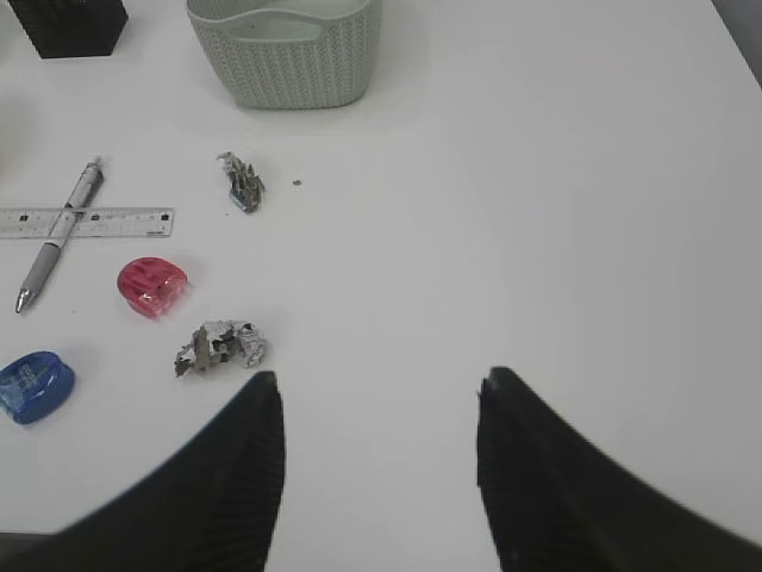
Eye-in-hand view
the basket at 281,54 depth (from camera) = 45.7 cm
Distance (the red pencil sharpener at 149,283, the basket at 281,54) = 20.2 cm
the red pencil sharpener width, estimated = 4.3 cm
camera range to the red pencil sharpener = 39.7 cm
